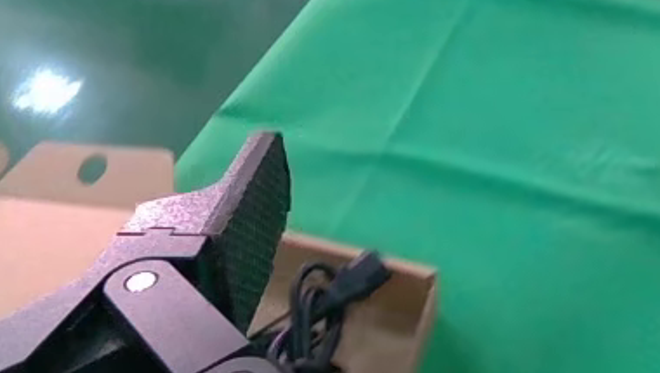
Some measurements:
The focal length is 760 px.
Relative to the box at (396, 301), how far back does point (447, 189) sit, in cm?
around 7.8 cm
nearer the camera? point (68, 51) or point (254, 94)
point (254, 94)
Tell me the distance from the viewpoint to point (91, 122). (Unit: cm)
around 178.7 cm
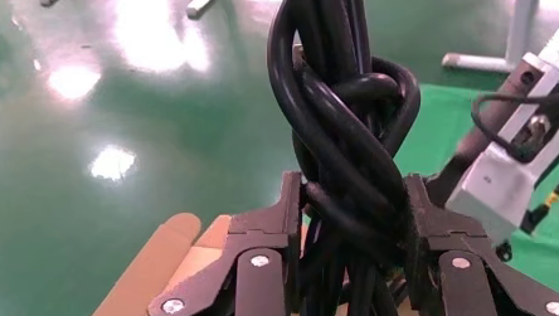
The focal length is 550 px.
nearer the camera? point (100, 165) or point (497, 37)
point (100, 165)
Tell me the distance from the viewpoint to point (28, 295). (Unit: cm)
around 153.3 cm
